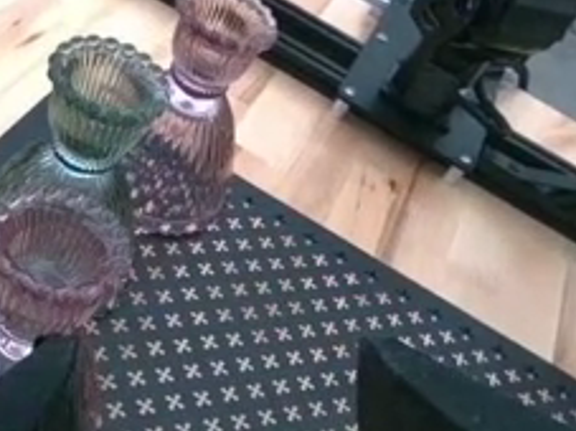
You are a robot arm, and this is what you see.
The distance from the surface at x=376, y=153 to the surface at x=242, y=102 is 11.8cm.
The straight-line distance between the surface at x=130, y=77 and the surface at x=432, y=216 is 44.3cm.
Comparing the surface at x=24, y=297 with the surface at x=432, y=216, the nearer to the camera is the surface at x=24, y=297.
